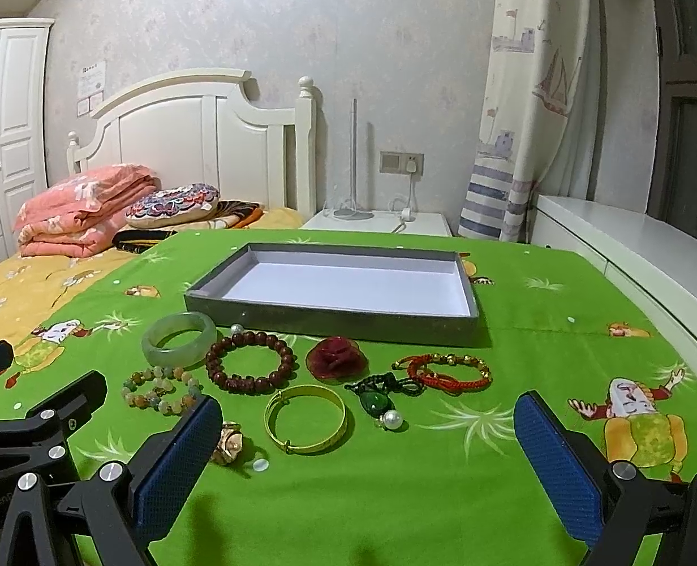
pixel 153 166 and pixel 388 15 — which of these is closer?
pixel 388 15

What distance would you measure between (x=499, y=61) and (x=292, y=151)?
34.59 inches

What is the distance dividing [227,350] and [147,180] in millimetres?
1544

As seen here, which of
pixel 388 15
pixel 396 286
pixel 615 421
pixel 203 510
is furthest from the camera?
pixel 388 15

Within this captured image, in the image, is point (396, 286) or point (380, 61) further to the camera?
point (380, 61)

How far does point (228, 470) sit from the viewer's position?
0.19 m

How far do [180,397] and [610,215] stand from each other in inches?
34.77

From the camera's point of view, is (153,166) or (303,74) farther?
(153,166)

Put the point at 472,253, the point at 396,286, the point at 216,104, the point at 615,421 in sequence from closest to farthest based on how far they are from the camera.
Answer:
1. the point at 615,421
2. the point at 396,286
3. the point at 472,253
4. the point at 216,104

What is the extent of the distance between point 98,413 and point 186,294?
0.505 ft

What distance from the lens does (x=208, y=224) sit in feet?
3.74

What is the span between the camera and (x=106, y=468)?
6.2 centimetres

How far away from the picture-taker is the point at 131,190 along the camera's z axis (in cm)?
132.3

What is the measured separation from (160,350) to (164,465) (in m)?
0.24

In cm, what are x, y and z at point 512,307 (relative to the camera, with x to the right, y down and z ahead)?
(18.8, 2.7, 37.0)

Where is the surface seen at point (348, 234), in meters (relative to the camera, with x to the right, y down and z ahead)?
(-0.001, -0.087, 0.620)

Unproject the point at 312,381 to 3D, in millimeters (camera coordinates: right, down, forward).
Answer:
(-30, 79, 272)

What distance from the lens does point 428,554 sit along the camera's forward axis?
0.452ft

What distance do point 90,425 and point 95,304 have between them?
0.797ft

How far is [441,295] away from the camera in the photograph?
1.305 feet

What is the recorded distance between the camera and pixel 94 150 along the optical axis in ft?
4.88

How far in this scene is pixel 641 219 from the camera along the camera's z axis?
663 millimetres

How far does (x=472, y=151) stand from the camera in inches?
50.18
